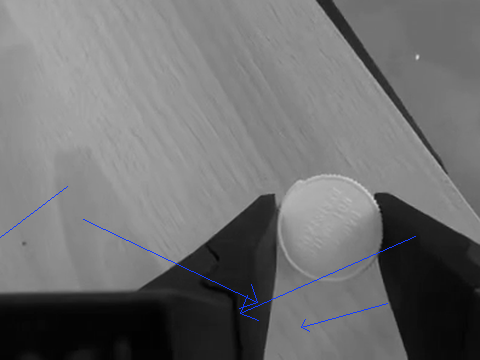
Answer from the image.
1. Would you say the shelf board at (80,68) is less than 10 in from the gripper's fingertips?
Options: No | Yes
Yes
